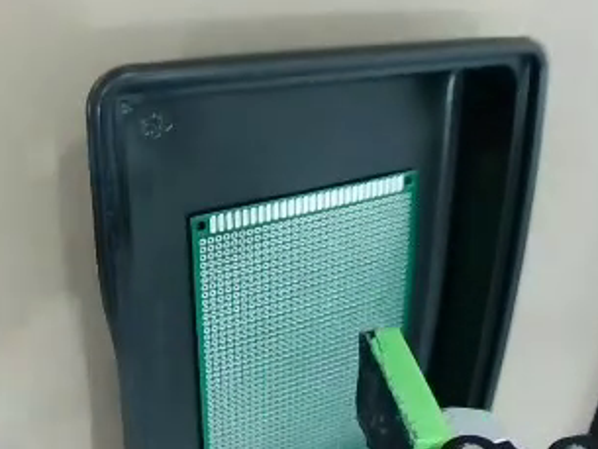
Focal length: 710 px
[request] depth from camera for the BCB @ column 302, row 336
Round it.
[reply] 23 cm.
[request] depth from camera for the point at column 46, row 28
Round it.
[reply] 16 cm.
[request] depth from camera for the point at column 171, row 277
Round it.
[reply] 20 cm.
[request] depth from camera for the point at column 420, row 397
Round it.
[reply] 12 cm.
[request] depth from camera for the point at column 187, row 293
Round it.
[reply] 20 cm.
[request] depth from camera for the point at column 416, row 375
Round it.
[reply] 13 cm.
